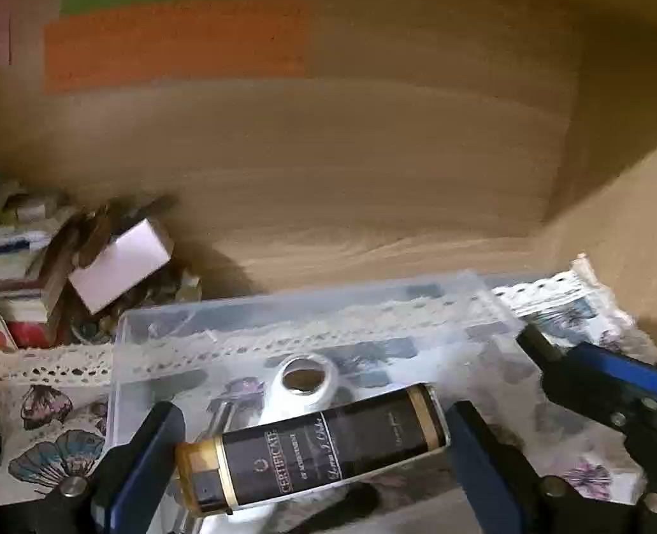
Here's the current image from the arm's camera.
Query: Which is farther from the spot the photo was taken from, the spot at (x=599, y=73) or the spot at (x=36, y=408)?
Result: The spot at (x=599, y=73).
Query: Need the closer of the spot at (x=401, y=162) and the spot at (x=322, y=50) to the camera.
Result: The spot at (x=322, y=50).
Query: Estimate the camera's range to the spot at (x=113, y=520). Give it in centimetres.
Result: About 5.7 cm.
Query: Looking at this photo, what's the depth of the spot at (x=454, y=48)? Give it in centimetres.
Result: About 30.5 cm.
Query: What's the depth of the spot at (x=576, y=183) in this frame? Give it in centimetres.
Result: About 38.9 cm.
